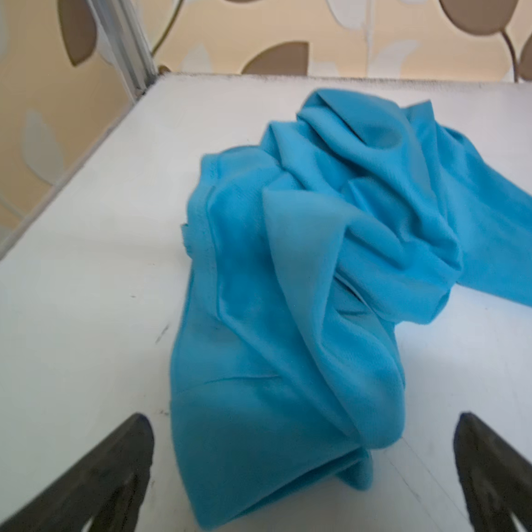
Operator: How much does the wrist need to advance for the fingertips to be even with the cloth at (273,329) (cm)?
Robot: 5.7 centimetres in the pointing direction.
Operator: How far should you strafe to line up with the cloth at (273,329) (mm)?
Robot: It comes to 14 millimetres to the left.
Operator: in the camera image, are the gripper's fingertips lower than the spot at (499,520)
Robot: No.
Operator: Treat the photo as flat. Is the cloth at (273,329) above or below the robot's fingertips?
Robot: The cloth at (273,329) appears above the robot's fingertips in the photo.
